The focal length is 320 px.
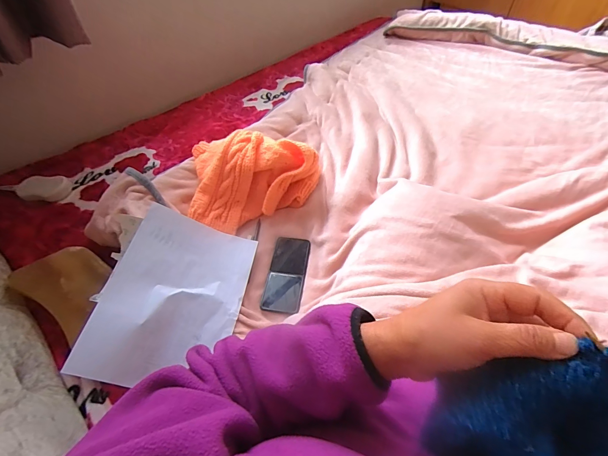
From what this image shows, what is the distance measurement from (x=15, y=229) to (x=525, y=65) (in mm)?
1547

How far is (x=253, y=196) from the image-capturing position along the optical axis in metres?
0.689

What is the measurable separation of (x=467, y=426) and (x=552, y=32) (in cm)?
144.5

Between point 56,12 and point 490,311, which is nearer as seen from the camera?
point 490,311

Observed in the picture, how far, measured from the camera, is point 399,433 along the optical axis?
278 millimetres

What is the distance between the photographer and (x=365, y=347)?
248 millimetres

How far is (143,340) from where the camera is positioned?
0.489 meters

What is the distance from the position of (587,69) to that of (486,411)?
4.457 feet

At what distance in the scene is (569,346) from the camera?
0.199m

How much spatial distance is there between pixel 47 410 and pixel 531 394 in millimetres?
550

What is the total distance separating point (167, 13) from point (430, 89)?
2.977 feet

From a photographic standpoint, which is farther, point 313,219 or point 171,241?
point 313,219

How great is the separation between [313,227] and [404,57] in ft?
2.777

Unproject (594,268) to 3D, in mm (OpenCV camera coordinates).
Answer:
(466, 64, 519)

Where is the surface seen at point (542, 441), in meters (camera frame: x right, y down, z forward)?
(0.150, 0.134, 0.204)

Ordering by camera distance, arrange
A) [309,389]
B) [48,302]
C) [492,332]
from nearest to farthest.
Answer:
[492,332] → [309,389] → [48,302]

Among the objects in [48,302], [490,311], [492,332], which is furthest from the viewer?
[48,302]

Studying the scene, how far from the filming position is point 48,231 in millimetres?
709

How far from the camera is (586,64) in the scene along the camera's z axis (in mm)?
1072

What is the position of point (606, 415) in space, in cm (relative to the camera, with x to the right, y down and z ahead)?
(17.5, 10.8, 18.7)

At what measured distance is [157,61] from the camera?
1.240m

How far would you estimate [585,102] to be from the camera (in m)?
0.963

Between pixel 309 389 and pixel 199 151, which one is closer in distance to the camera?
pixel 309 389
